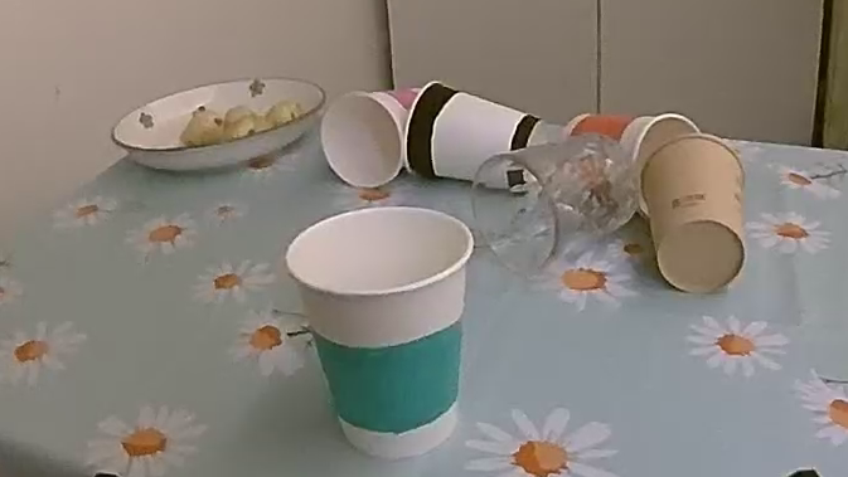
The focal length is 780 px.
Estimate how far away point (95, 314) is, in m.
0.454
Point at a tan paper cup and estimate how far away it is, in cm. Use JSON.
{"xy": [693, 181], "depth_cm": 43.7}
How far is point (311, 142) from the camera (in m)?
0.702
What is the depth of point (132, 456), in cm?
33.6
